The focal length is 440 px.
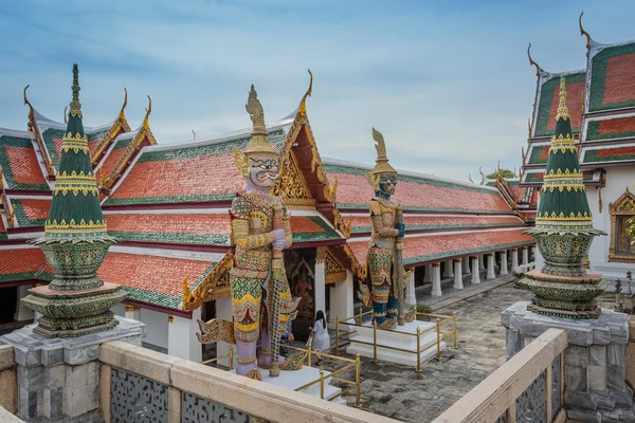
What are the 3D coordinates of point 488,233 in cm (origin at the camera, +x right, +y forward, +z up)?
(1066, 2738, -135)

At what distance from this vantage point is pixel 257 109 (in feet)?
27.1

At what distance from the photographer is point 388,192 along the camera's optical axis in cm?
1191

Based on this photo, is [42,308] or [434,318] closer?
[42,308]

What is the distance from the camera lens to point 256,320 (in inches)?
303

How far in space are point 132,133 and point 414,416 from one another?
15.7m

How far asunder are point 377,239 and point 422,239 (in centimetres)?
982

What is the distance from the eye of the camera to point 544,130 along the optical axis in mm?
24938

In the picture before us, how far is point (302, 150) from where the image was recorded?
12.7 metres

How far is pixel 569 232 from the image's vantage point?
6.09m

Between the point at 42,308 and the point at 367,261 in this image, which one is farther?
the point at 367,261

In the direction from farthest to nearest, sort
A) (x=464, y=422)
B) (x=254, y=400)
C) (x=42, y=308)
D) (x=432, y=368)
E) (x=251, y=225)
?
(x=432, y=368), (x=251, y=225), (x=42, y=308), (x=254, y=400), (x=464, y=422)

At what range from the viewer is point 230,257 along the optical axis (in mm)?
10469

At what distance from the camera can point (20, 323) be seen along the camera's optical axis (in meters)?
15.3

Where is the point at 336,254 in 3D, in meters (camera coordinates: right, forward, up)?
(0.61, 14.37, -1.40)

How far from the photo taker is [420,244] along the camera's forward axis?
796 inches

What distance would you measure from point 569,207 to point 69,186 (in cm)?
698

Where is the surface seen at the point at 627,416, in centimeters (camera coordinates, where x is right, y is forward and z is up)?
(385, 545, -255)

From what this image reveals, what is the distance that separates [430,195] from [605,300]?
1010 cm

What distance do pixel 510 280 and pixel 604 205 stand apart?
7530mm

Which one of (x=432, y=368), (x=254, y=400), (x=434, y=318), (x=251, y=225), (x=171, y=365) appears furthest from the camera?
(x=434, y=318)

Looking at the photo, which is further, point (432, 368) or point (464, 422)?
point (432, 368)

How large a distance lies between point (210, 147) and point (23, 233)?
7.12 metres
